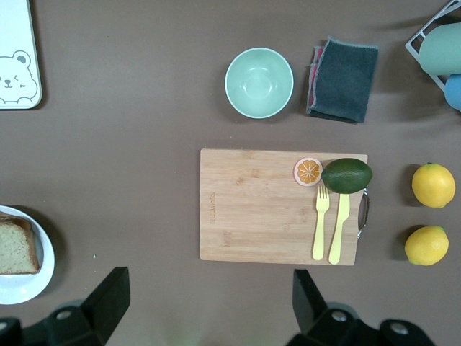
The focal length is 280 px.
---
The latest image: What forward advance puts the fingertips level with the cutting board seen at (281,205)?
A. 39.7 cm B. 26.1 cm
A.
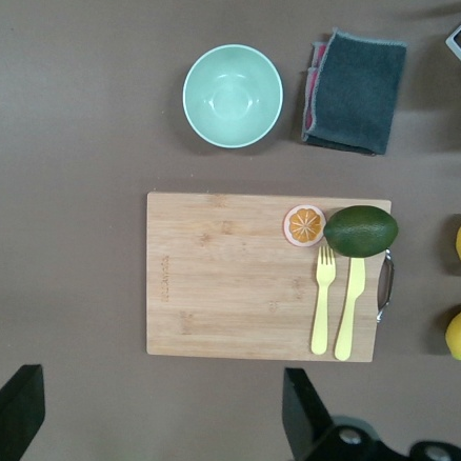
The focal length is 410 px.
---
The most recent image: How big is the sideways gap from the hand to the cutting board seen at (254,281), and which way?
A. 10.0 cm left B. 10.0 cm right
B.
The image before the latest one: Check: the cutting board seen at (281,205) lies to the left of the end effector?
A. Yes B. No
B.
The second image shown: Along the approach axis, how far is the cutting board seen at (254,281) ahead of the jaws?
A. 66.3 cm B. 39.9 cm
B.
